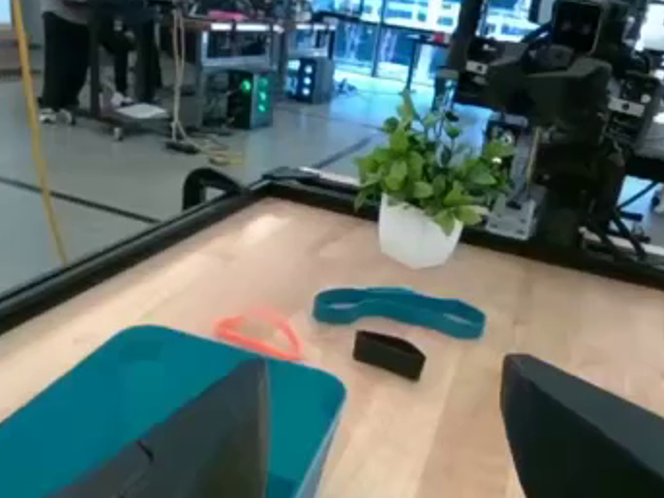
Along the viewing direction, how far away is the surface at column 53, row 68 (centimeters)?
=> 427
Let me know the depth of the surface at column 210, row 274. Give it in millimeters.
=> 565
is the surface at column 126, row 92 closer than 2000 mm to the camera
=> no
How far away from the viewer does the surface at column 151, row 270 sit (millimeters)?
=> 557
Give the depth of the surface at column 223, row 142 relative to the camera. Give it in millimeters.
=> 4241
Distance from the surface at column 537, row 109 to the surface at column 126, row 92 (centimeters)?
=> 458
